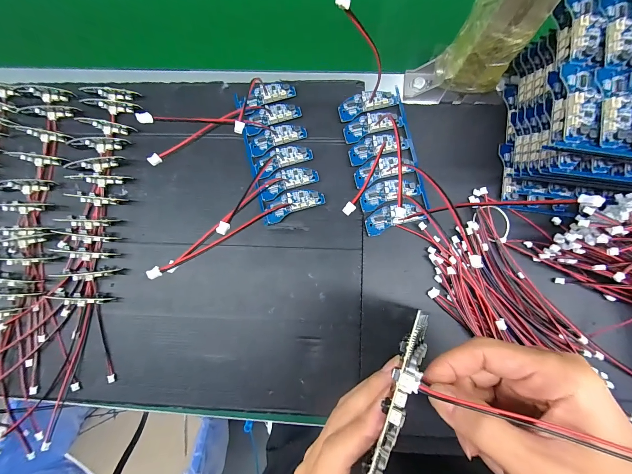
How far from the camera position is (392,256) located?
29.6 centimetres

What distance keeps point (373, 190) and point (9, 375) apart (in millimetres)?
431

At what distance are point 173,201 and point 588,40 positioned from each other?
0.403 meters

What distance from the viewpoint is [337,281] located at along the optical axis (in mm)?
294

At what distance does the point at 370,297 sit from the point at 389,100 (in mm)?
216

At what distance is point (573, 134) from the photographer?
212 millimetres

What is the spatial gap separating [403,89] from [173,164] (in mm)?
276

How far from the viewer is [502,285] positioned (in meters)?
0.281

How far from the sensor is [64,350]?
295 mm

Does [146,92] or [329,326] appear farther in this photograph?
[146,92]

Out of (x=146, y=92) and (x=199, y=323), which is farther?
(x=146, y=92)

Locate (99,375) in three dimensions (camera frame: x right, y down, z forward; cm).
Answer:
(-22.5, 14.4, 28.9)

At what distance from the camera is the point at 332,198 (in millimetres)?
302

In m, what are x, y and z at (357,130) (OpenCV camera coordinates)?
(0.046, -0.117, 0.307)

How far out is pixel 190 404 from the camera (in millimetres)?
283

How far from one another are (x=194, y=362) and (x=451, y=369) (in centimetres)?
24.5

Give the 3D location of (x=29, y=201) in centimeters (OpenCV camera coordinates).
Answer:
(-32.4, -4.1, 31.6)

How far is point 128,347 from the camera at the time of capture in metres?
0.296

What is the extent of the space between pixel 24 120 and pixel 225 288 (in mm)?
325

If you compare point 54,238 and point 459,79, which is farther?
point 54,238

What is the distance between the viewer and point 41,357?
29.7 cm
